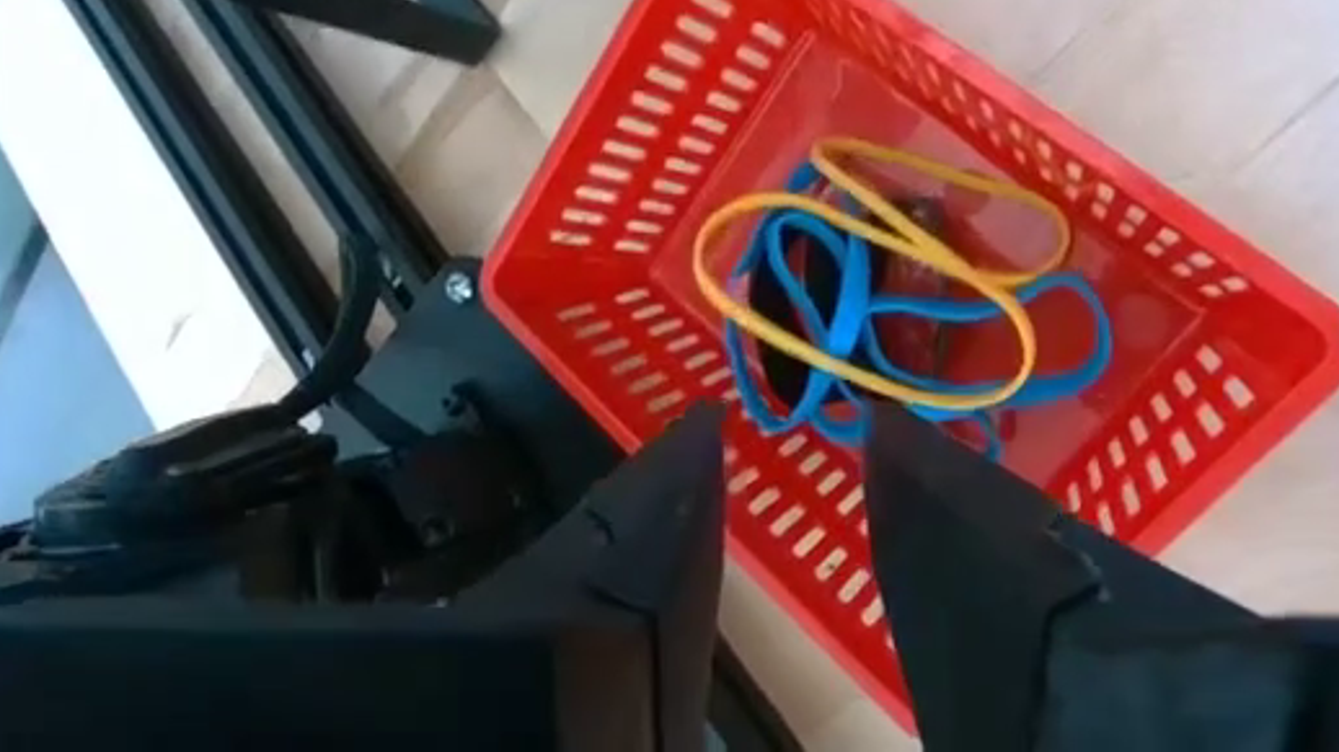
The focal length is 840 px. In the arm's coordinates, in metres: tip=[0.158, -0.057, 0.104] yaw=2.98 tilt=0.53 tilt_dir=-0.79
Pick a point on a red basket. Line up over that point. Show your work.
Red basket: at (766, 55)
Where the gripper would land: (950, 346)
Gap right in the image ≈ -0.047 m
Gap up in the image ≈ 0.077 m
Image right, in the arm's axes = (cos(yaw), sin(yaw)) = (cos(2.98), sin(2.98)) = (-0.987, 0.161)
Image up, in the arm's axes = (-sin(yaw), cos(yaw)) = (-0.161, -0.987)
Move = gap right × image right + gap up × image up = -0.047 × (-0.987, 0.161) + 0.077 × (-0.161, -0.987) = (0.034, -0.084) m
Goal = tip + move = (0.158, -0.057) + (0.034, -0.084) = (0.192, -0.141) m
Distance to move = √(0.034² + (-0.084)²) = 0.091 m
Already lined up (within 0.02 m)? 0.091 ≥ 0.02, so no
